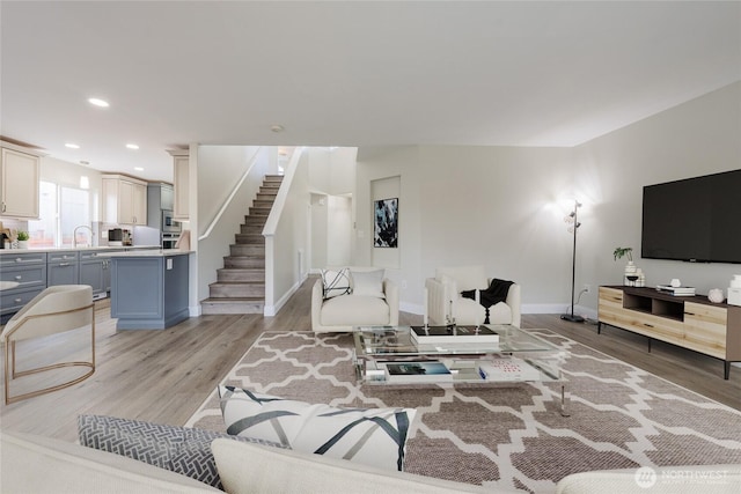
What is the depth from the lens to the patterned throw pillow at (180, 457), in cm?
61.8
